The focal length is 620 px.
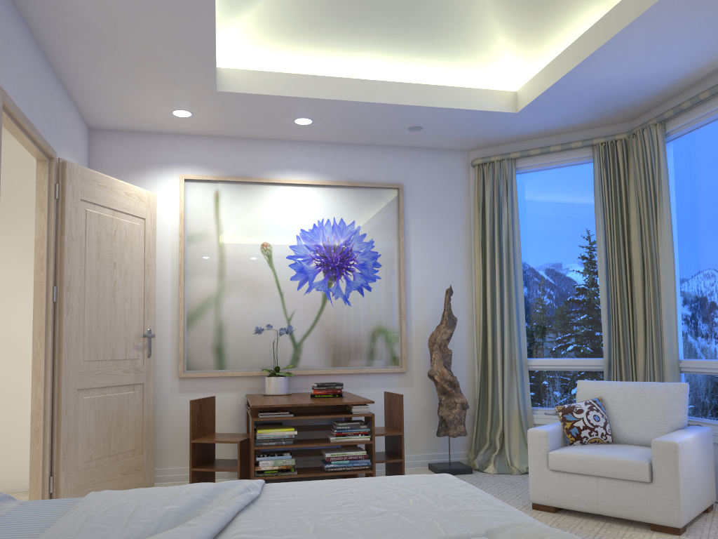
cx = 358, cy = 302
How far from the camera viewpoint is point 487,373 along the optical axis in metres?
4.80

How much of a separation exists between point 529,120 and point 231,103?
206cm

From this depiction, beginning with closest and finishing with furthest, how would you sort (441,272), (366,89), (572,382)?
(366,89) < (572,382) < (441,272)

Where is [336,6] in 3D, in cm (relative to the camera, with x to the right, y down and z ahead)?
(-14, -177, 371)

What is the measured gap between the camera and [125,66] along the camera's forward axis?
3441mm

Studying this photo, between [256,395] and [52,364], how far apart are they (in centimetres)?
138

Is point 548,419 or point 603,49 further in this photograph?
point 548,419

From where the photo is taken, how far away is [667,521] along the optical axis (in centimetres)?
302

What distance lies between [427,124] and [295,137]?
99 centimetres

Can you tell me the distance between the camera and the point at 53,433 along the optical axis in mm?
3419

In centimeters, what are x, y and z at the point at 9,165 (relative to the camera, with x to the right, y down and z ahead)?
(-240, -95, 427)

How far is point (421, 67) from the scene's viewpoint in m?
4.12

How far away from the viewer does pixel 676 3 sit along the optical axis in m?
2.88

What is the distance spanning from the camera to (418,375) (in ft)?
15.8

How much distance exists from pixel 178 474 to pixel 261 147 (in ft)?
8.04

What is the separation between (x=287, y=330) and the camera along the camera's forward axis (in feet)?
14.5

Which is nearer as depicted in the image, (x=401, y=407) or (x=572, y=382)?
(x=401, y=407)

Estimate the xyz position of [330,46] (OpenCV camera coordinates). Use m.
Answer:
(-0.18, -1.61, 3.91)

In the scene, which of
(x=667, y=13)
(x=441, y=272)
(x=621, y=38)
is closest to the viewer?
(x=667, y=13)

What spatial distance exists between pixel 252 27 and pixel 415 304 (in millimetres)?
2273

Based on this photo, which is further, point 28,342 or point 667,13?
point 28,342

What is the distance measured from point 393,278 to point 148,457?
2174 mm

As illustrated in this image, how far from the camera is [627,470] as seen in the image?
10.3 feet
